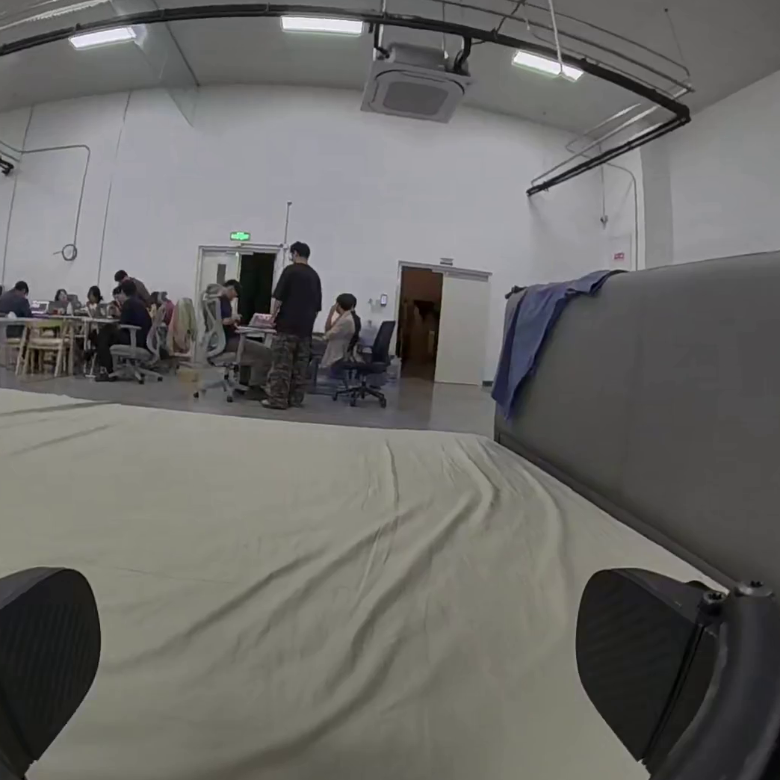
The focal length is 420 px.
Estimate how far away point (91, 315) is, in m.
5.00
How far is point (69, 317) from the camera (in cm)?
479.4
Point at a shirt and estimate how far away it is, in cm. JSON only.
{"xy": [299, 288], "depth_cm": 398.2}
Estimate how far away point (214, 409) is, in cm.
382.2
